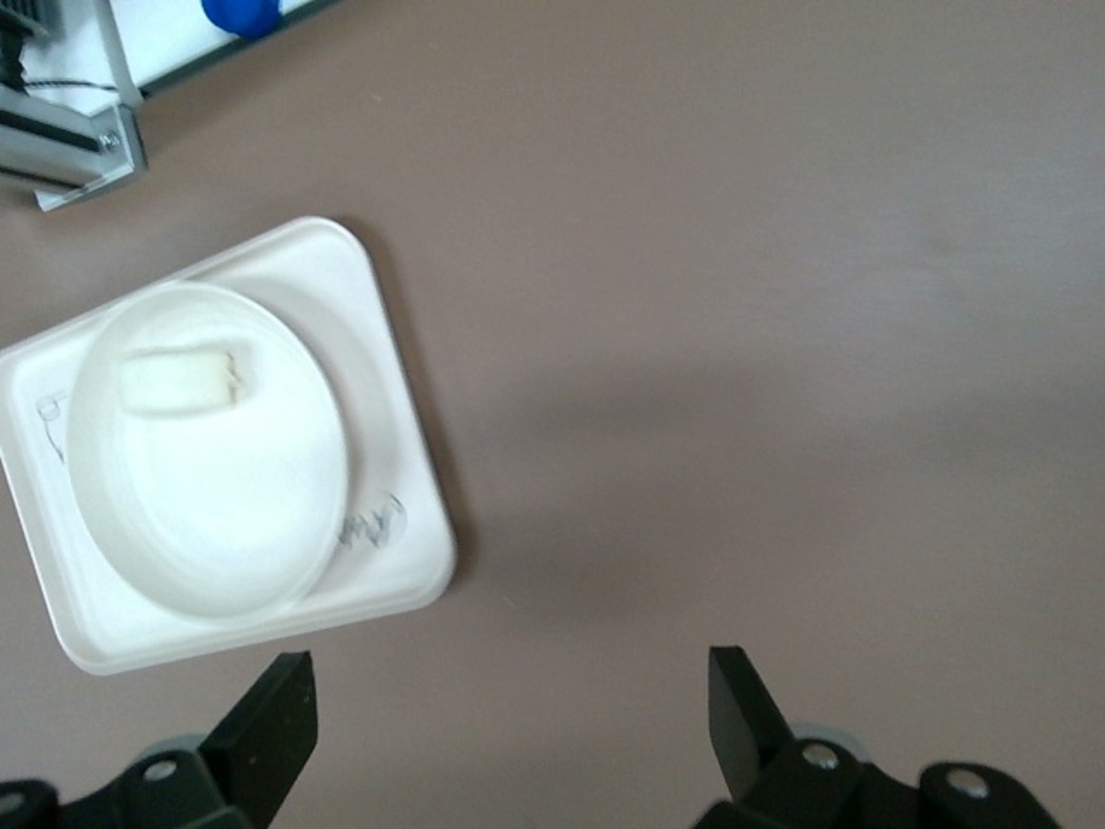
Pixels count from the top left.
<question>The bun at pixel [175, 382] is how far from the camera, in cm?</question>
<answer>Around 37.8 cm.</answer>
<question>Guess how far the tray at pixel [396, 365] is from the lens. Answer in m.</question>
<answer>0.367 m, roughly.</answer>
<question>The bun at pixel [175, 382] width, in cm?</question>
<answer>3.6 cm wide.</answer>
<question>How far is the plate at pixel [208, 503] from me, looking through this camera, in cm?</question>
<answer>Roughly 41.6 cm.</answer>
